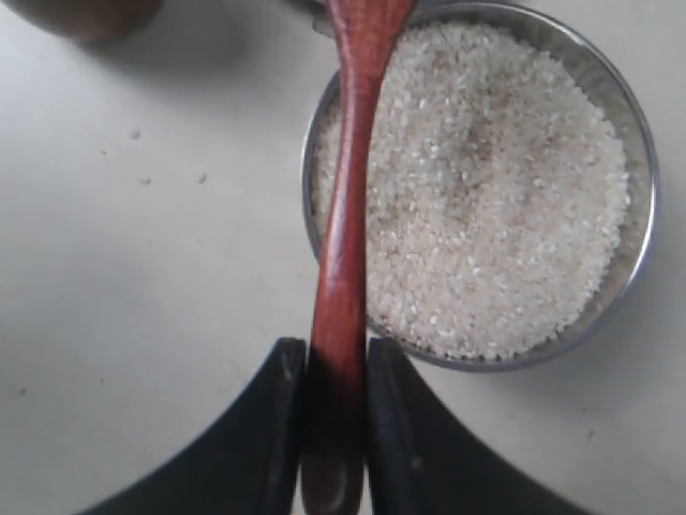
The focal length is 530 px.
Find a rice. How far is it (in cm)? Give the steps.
Pixel: (498, 197)
Opposite edges: (493, 359), (503, 32)
Size in the image = √((503 - 493)² + (359 - 32)²) = 327 px
Real size ≈ 12.8 cm
Depth = focal length · real size / size in the image = 530 · 12.8 / 327 = 20.7 cm
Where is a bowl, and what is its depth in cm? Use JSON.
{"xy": [532, 27], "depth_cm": 20.8}
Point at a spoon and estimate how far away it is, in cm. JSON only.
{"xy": [368, 26], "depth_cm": 13.2}
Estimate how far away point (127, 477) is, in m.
0.255
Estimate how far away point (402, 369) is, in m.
0.099
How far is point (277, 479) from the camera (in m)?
0.067
